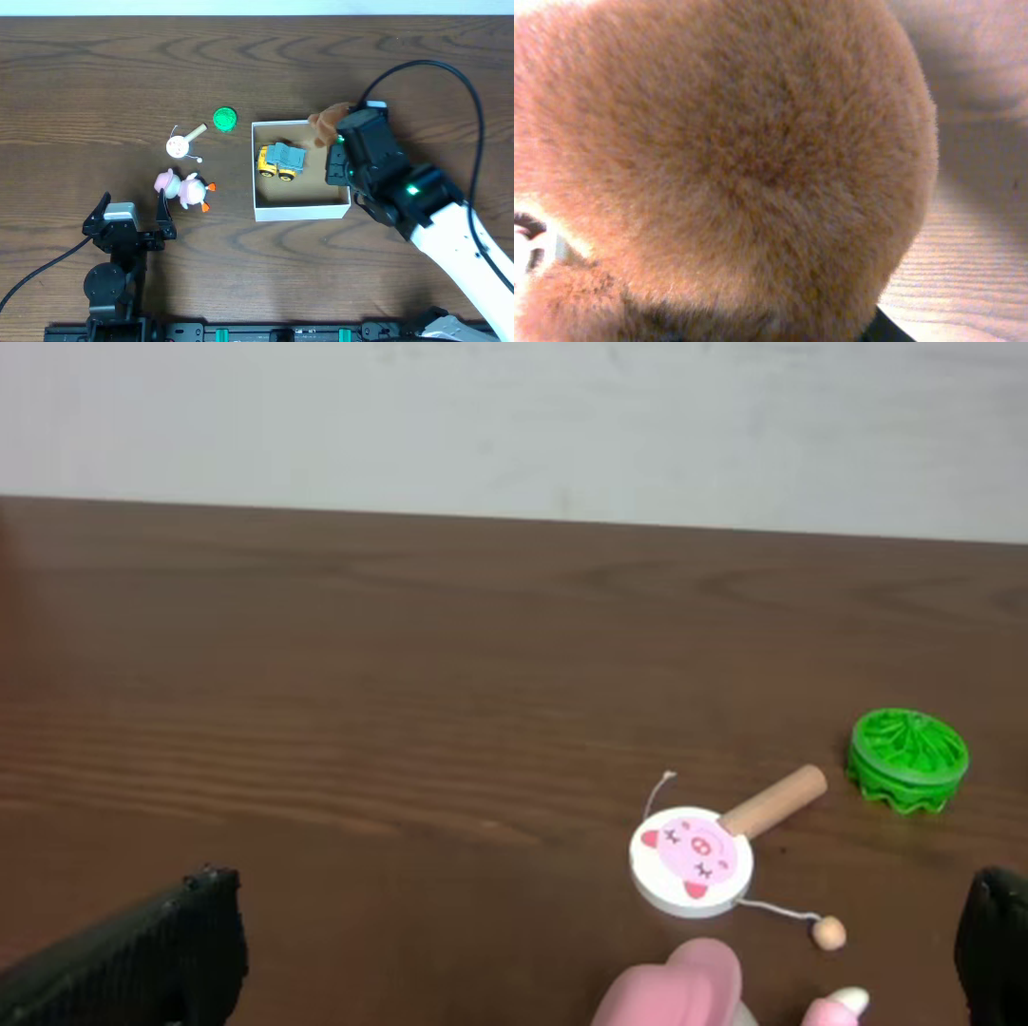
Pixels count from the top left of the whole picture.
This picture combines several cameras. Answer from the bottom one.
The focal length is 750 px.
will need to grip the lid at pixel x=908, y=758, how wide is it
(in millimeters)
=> Approximately 50 mm.
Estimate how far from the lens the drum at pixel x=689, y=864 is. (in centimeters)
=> Approximately 29.9 cm.
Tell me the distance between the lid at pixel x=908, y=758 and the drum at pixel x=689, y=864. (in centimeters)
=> Approximately 11.7 cm.
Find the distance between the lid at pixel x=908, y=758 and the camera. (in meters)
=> Approximately 0.339 m.
